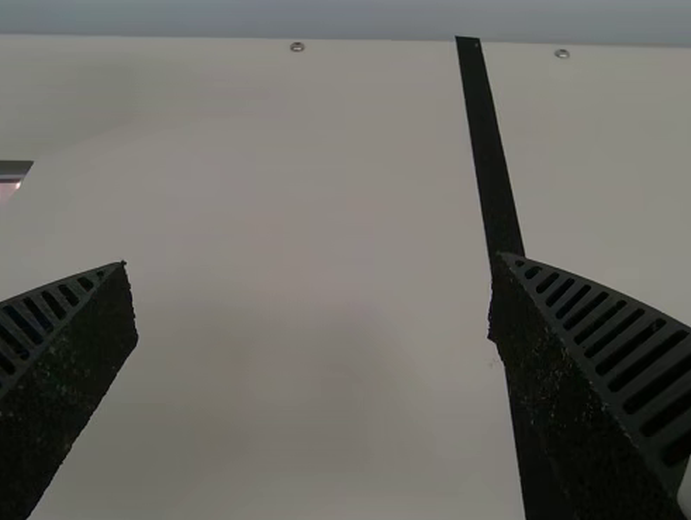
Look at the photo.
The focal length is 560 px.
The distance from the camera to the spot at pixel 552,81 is 0.503 meters.
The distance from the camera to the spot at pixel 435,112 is 0.473 meters.
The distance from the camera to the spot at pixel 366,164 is 0.429 meters.
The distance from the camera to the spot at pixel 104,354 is 0.109 meters.
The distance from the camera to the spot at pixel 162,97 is 0.487 meters.
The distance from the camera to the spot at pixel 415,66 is 0.516 meters.
